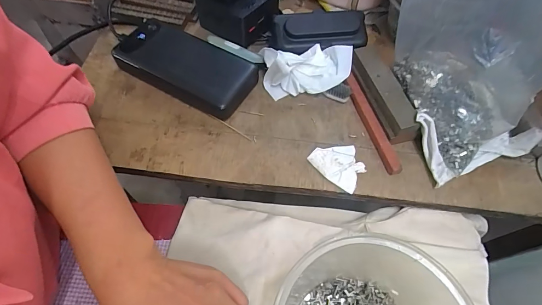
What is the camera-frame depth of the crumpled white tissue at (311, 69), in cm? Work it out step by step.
Edge pixels: (264, 75), (351, 69)
True span across the line of sight ≈ 9.5 cm
Span in the image = √((351 − 264)² + (75 − 69)²) = 87 px
Focal length ≈ 320 px
Depth = focal length × true span ÷ span in the image = 320 × 9.5 ÷ 87 = 34.9 cm
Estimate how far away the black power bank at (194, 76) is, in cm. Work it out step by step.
Edge pixels: (123, 38), (246, 97)
True span across the line of sight ≈ 15.3 cm
Span in the image = √((246 − 123)² + (97 − 38)²) = 136 px
Depth = focal length × true span ÷ span in the image = 320 × 15.3 ÷ 136 = 36.0 cm
